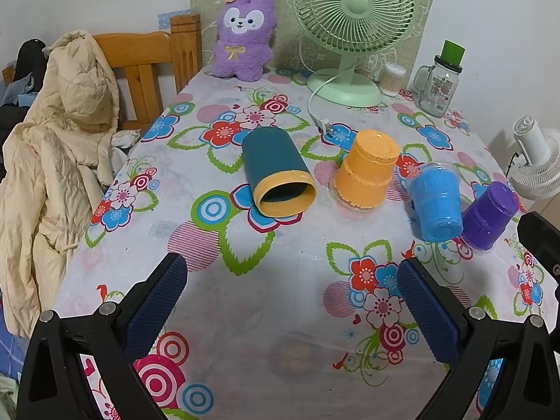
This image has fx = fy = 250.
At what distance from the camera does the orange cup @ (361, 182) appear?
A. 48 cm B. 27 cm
B. 27 cm
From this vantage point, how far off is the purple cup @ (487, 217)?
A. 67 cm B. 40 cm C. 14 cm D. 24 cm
D. 24 cm
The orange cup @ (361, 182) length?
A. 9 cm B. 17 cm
A. 9 cm
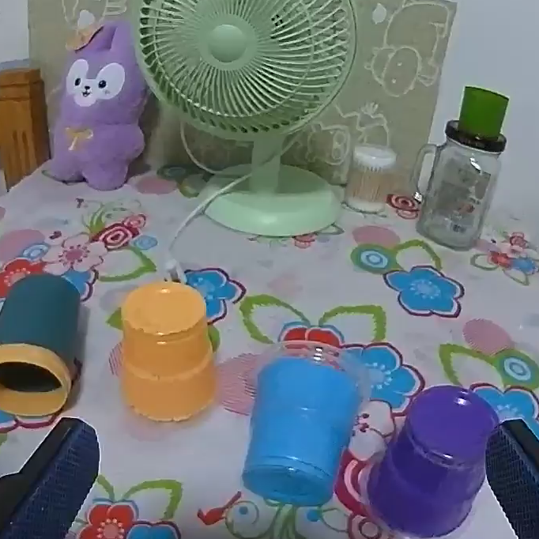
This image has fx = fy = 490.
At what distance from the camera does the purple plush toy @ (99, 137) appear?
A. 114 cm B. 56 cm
B. 56 cm
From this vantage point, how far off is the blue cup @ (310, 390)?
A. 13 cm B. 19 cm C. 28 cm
C. 28 cm
